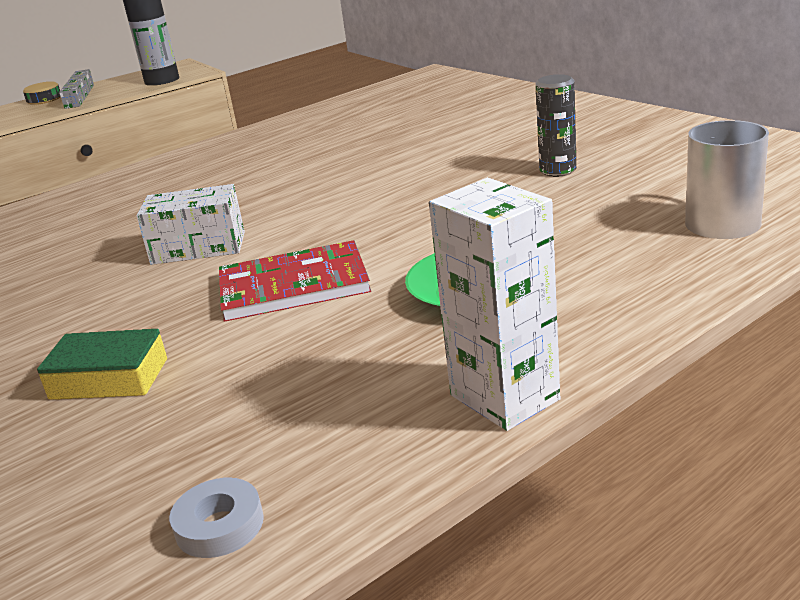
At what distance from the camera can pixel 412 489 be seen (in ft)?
2.371

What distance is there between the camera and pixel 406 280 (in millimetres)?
994

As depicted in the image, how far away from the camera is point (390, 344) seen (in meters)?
0.923

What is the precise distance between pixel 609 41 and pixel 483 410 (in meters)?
3.398

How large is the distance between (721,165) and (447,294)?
0.419 m

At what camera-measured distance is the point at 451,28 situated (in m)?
4.794

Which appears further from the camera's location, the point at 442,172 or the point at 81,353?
the point at 442,172

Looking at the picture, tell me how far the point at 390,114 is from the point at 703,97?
2.317m

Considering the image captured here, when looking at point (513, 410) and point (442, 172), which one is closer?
point (513, 410)

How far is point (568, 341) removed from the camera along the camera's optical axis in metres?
0.887

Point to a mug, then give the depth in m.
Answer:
[726,178], 1.002 m

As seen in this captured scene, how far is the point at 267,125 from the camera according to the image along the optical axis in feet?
5.422

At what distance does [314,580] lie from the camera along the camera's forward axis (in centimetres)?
64.9

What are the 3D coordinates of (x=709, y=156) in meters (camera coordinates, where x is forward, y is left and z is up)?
(1.000, -0.348, 0.161)

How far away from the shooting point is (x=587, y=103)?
5.047 ft

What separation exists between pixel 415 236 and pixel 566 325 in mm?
298

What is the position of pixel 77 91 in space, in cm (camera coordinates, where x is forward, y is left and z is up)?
(211.1, 76.4, 49.4)
